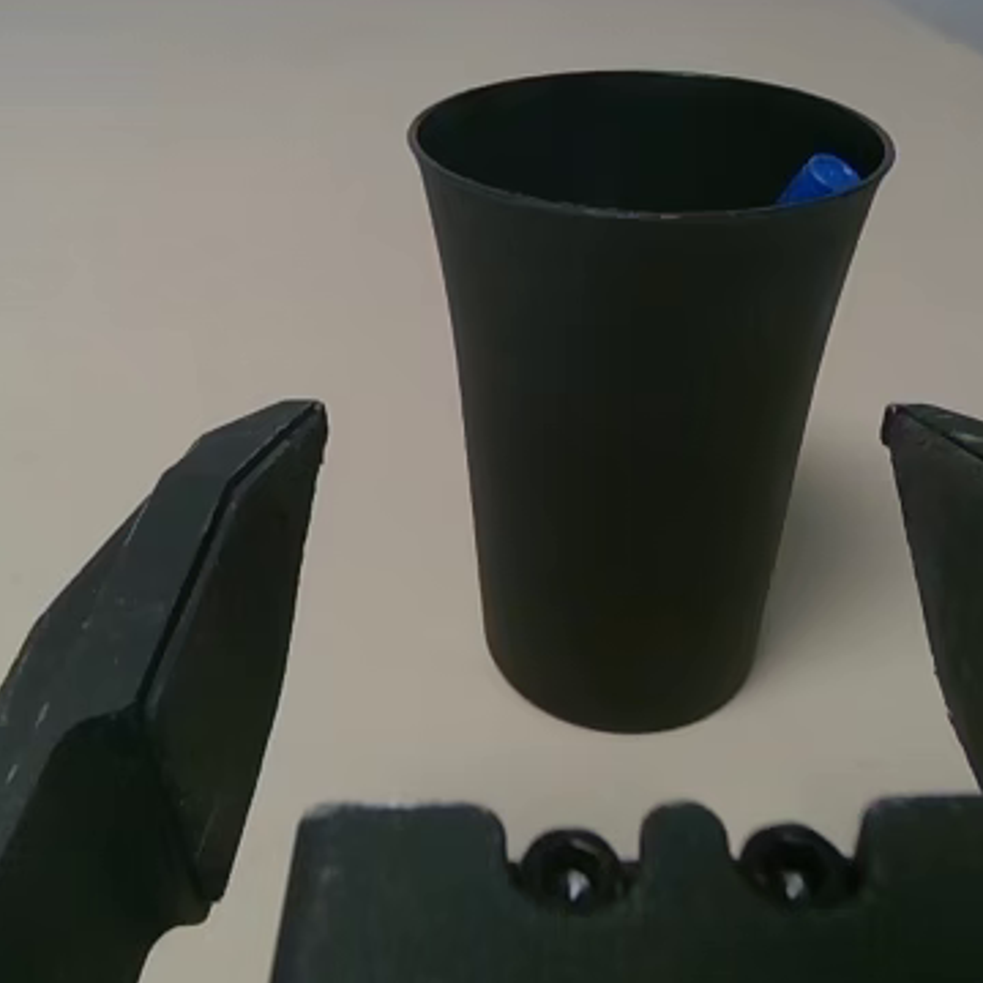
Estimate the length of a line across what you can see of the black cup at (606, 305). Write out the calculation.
Real size ≈ 13.4 cm
Edge pixels: (503, 676), (672, 71)
Apparent size = sqrt((672 - 503)^2 + (676 - 71)^2) = 628 px
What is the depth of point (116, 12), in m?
0.906
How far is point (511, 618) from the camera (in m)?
0.225
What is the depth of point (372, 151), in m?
0.560
